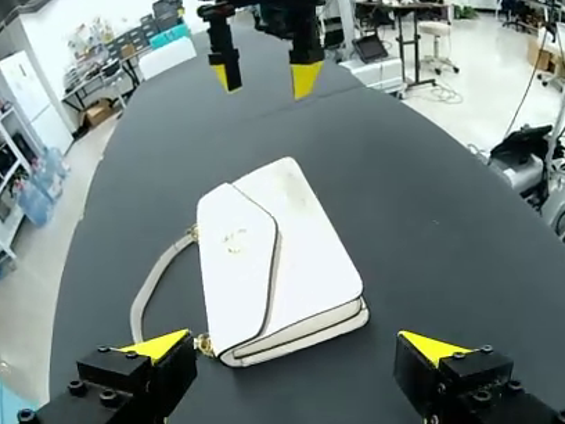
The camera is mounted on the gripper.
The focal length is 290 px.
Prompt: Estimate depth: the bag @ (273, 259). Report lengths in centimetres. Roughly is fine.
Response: It's 25 centimeters away.

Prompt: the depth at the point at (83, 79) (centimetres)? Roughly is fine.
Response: I'd estimate 423 centimeters.

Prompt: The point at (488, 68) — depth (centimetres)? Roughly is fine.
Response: Maybe 232 centimeters.

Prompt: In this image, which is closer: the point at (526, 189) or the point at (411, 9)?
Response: The point at (526, 189) is the nearer one.

